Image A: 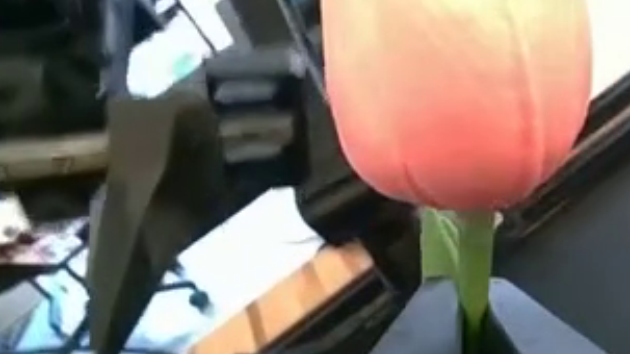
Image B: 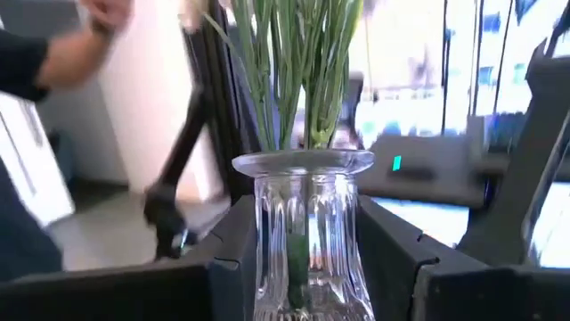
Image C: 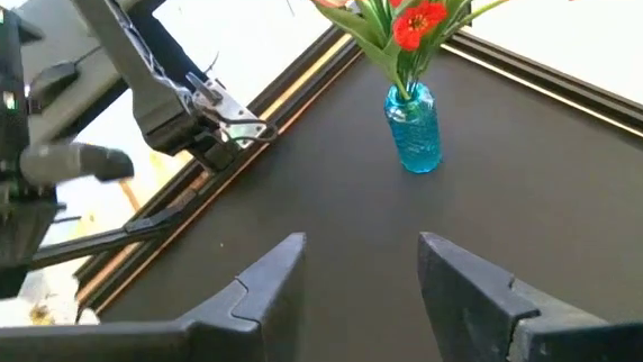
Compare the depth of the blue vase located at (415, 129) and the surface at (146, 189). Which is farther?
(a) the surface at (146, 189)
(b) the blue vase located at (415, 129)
(a)
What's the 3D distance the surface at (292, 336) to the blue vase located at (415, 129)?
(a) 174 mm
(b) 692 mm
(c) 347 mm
(c)
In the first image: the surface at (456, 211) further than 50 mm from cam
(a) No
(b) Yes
(b)
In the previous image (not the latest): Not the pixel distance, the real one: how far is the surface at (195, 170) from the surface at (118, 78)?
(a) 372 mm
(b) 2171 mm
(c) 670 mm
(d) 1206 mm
(d)
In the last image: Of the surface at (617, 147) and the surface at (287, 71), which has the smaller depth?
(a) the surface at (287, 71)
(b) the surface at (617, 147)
(b)
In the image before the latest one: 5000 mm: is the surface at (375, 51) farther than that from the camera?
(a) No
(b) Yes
(a)
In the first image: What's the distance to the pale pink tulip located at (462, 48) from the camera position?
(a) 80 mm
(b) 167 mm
(a)
